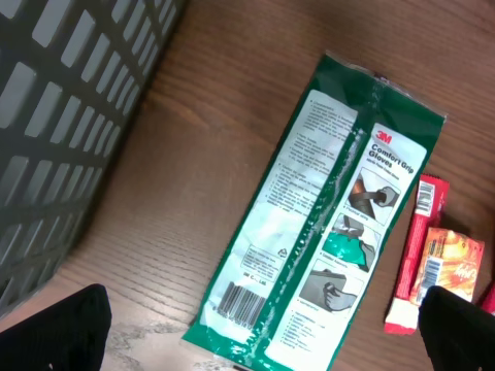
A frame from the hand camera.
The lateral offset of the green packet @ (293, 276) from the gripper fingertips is 2.9 cm right.
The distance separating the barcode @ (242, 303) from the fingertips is 22.0 cm.
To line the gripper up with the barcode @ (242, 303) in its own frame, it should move 1.7 cm left and 15.6 cm down.
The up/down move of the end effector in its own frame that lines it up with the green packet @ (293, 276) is 13.7 cm down.
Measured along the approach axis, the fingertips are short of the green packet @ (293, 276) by 16.8 cm.
